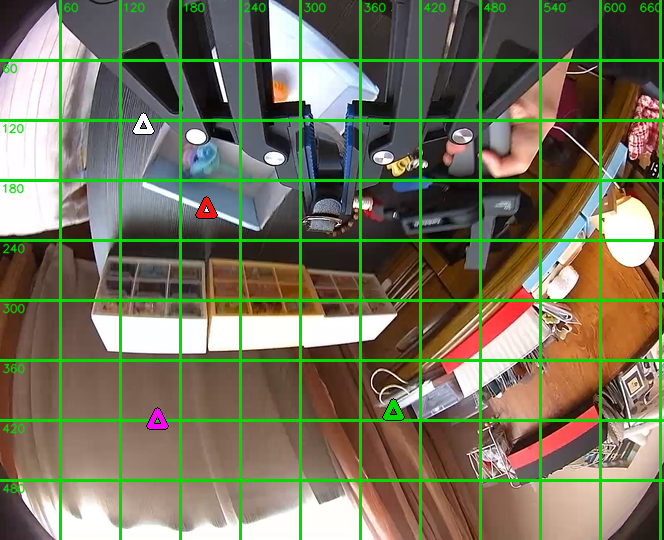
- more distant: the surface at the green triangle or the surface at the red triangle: the surface at the green triangle
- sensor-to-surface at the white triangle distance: 19.9 centimetres
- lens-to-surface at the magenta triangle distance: 56.7 centimetres
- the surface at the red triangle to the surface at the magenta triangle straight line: 74.2 centimetres
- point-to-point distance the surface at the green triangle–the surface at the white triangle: 94.7 centimetres
